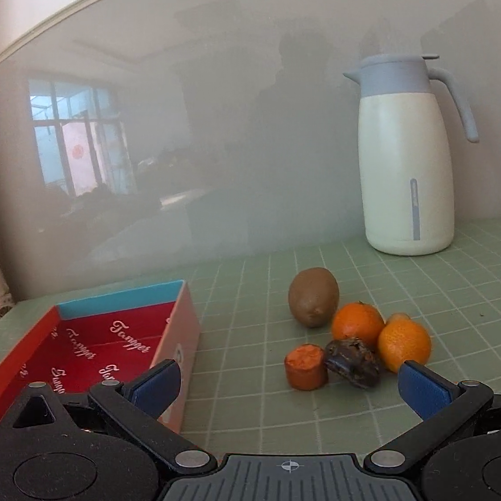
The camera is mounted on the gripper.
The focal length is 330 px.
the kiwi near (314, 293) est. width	0.04 m
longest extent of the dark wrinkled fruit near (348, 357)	0.04 m
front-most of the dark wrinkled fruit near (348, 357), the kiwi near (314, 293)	the dark wrinkled fruit
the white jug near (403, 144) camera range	0.35 m
